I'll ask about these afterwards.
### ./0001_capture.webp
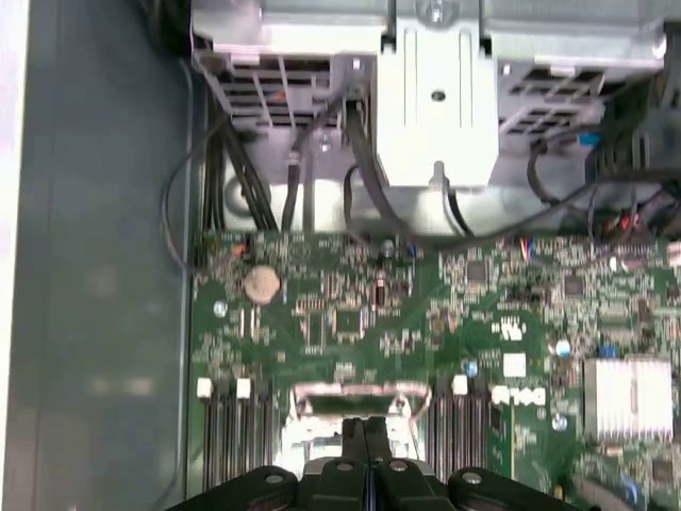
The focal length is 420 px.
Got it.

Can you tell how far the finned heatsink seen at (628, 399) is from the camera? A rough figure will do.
Roughly 24 centimetres from the viewpoint.
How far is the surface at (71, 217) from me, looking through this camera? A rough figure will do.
It's about 13 centimetres away.
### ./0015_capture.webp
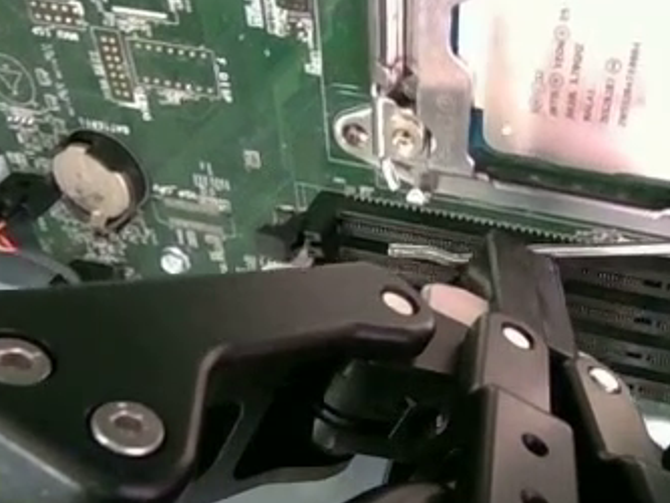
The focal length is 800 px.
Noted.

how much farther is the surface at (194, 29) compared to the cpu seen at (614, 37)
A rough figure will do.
The surface at (194, 29) is farther by 4 centimetres.
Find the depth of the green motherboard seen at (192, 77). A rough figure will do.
Its depth is about 18 centimetres.
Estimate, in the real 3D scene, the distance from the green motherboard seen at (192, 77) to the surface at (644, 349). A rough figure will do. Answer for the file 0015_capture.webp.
Close to 11 centimetres.
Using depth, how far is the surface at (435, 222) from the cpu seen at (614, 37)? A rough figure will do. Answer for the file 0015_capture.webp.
approx 6 centimetres
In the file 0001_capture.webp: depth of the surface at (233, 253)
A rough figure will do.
I'd estimate 22 centimetres.
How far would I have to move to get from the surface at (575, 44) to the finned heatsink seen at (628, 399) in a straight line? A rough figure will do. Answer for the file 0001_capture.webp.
Roughly 19 centimetres in a straight line.
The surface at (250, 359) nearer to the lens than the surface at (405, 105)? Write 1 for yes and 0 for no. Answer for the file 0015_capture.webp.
1
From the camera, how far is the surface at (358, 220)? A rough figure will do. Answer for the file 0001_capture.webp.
Close to 26 centimetres.
